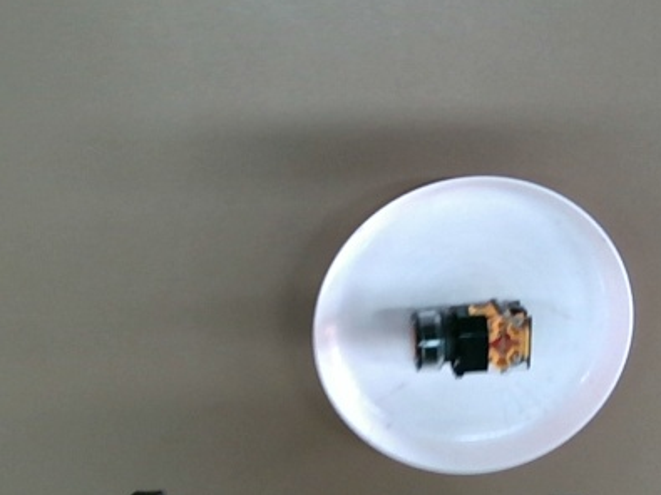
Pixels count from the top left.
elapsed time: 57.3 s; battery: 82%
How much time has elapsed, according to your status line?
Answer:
57.3 s
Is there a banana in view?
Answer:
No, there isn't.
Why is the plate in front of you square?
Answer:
The plate isn't square; it's round.
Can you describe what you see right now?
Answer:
I see a small black and orange component with a clear end, lying on a round white plate on a plain brownish-grey surface.
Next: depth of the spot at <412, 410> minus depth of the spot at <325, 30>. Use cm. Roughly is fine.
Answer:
5
